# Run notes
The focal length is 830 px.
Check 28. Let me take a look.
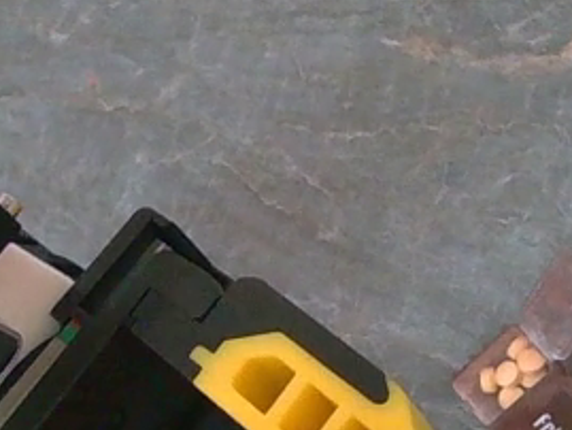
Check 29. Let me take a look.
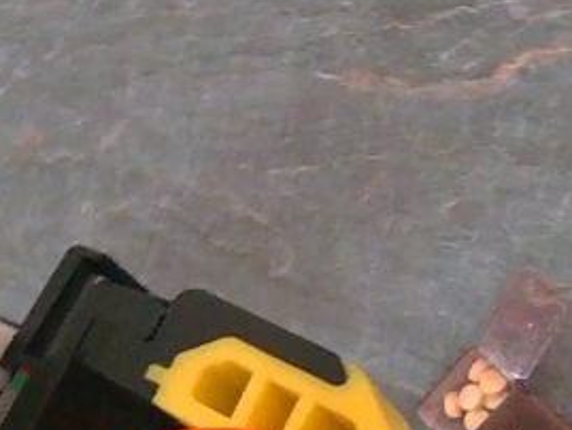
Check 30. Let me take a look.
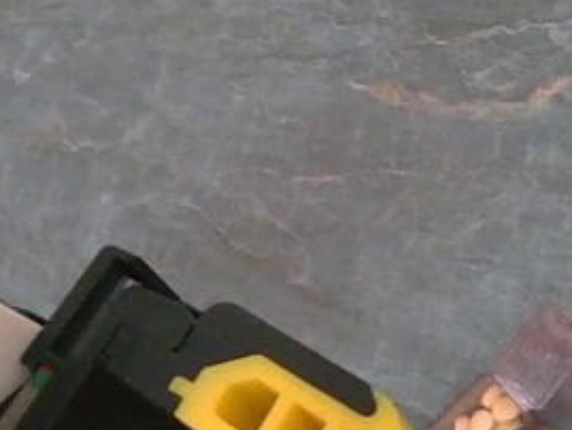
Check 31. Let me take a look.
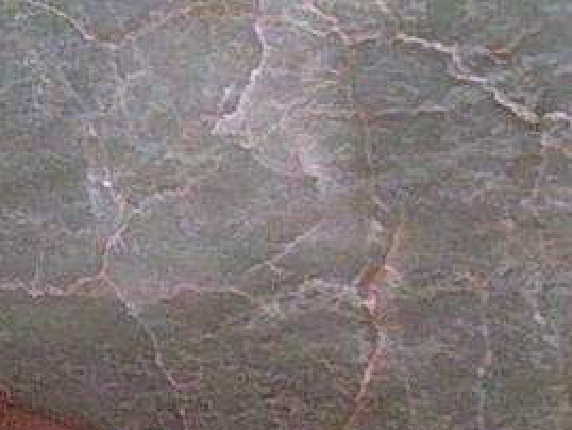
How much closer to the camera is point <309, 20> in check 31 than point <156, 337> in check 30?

7.6 cm

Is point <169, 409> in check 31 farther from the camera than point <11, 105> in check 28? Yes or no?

no

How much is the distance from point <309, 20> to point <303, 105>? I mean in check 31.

around 0.9 cm

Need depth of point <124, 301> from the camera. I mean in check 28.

around 17.9 cm

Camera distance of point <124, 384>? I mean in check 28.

around 18.3 cm

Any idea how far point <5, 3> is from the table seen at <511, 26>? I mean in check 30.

around 38.5 cm

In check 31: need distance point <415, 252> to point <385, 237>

around 0.4 cm

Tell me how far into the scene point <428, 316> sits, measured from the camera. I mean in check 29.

around 37.4 cm

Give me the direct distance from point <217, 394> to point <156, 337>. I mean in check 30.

around 1.9 cm

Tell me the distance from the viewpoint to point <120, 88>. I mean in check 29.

around 51.7 cm

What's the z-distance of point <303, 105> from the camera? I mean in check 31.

around 9.3 cm

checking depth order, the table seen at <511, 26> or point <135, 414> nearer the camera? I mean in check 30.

point <135, 414>

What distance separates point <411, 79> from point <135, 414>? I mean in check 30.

around 27.8 cm

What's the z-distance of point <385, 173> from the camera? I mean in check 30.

around 41.1 cm

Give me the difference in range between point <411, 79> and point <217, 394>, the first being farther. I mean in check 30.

around 25.8 cm

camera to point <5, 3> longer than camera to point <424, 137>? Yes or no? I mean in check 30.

yes

